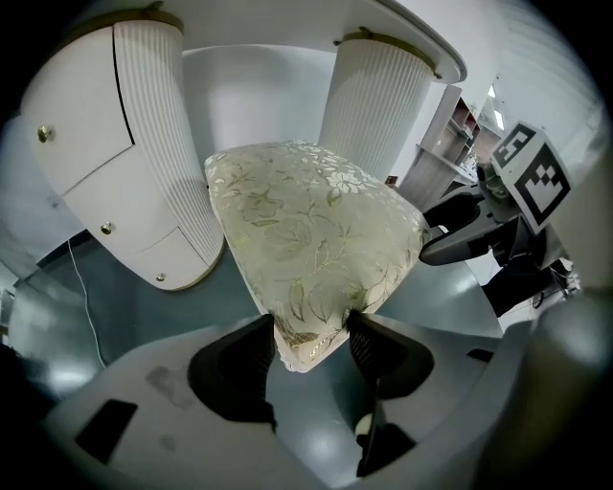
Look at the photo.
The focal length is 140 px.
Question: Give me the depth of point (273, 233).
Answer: About 10.7 centimeters.

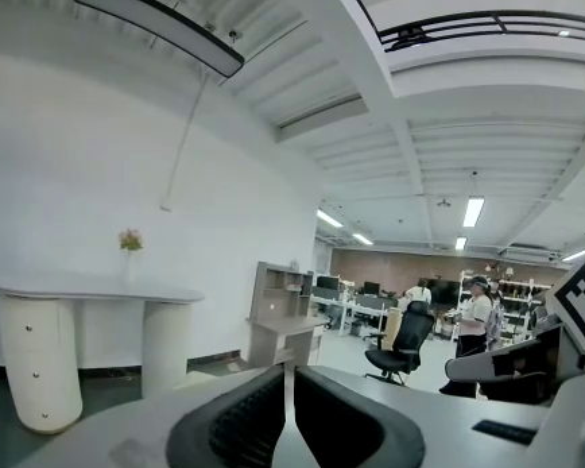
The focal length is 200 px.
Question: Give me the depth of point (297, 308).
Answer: About 236.4 centimeters.

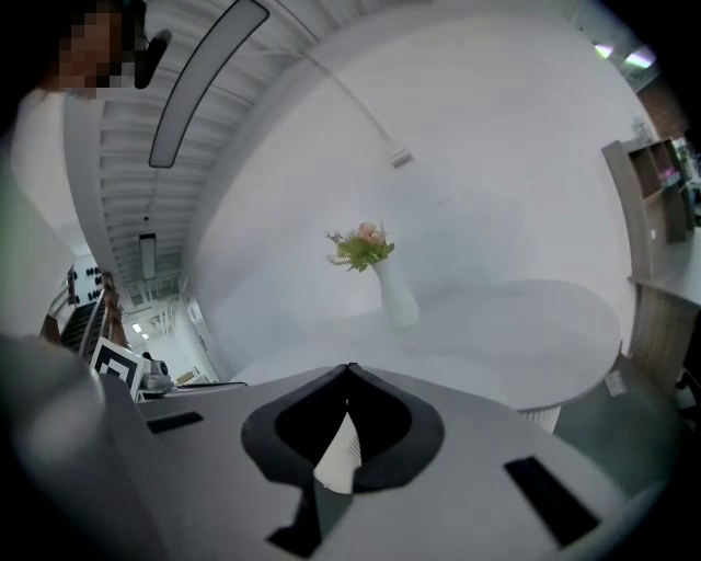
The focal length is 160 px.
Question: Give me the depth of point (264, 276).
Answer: About 129.7 centimeters.

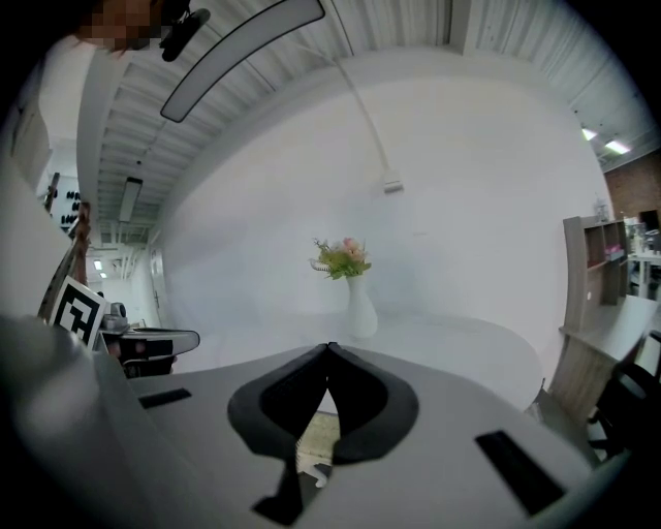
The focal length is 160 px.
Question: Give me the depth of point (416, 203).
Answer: About 62.0 centimeters.

